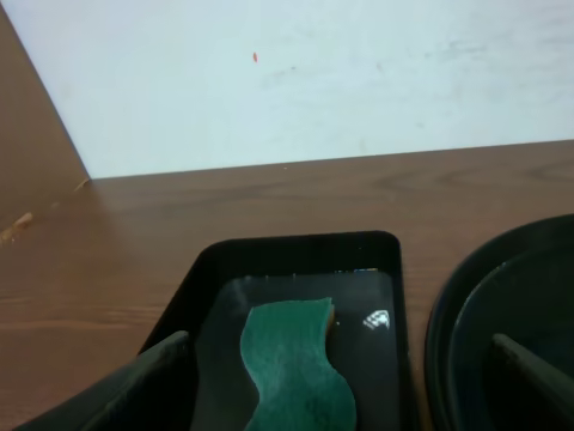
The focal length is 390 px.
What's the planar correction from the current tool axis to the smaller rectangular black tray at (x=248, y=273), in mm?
It's 92 mm to the left and 151 mm down in the gripper's frame.
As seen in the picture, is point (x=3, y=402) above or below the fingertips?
Point (x=3, y=402) appears below the fingertips in the picture.
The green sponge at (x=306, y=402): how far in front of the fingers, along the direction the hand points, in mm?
89 mm or so.
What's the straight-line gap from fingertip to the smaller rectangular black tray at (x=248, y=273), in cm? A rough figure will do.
31 cm in a straight line.
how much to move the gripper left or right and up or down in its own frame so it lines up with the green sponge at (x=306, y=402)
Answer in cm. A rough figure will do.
The sideways and vertical offset from the gripper's axis to the green sponge at (x=306, y=402) is 2 cm to the left and 13 cm down.
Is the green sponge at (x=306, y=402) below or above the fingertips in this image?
In the image, the green sponge at (x=306, y=402) is below the fingertips.
